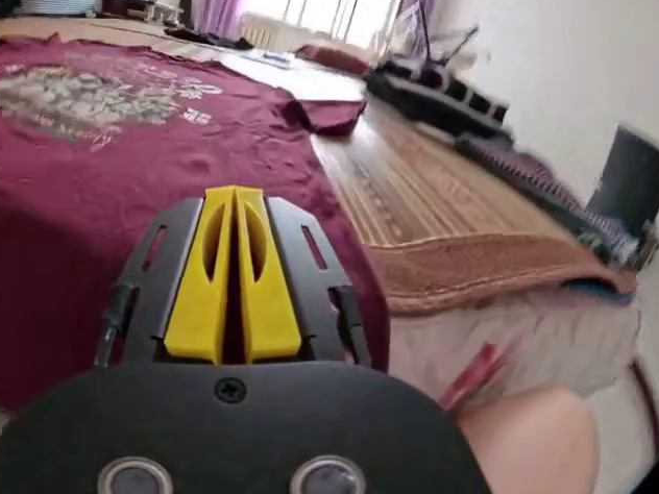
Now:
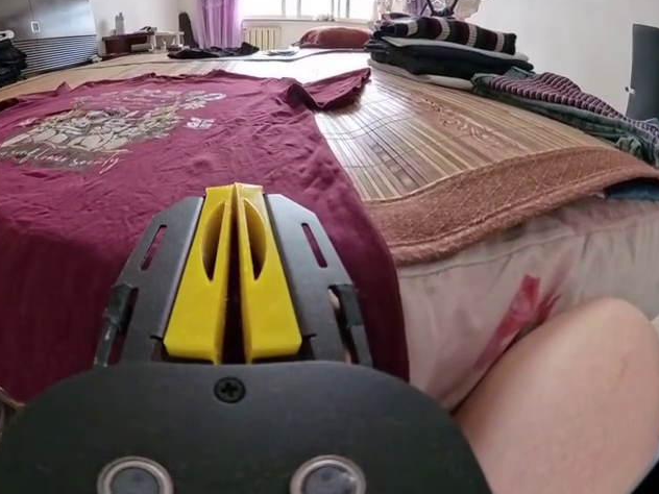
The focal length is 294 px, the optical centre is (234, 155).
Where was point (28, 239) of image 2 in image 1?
[8, 215]
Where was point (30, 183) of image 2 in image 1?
[12, 144]
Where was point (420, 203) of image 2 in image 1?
[409, 258]
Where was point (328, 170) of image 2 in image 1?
[329, 203]
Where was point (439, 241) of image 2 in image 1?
[424, 298]
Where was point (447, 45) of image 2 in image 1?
[443, 99]
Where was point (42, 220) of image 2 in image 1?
[25, 195]
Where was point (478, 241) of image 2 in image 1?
[455, 305]
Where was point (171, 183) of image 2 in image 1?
[168, 179]
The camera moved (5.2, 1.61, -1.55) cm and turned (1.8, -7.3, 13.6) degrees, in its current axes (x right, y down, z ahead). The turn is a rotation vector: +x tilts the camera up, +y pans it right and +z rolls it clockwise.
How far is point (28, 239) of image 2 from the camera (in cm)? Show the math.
Same point in image 1: (8, 215)
Lens distortion: too large to triangulate
Depth by eye ≈ 23.3 cm
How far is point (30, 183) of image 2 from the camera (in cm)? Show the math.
Same point in image 1: (12, 144)
Lens distortion: too large to triangulate
Depth by eye ≈ 33.3 cm
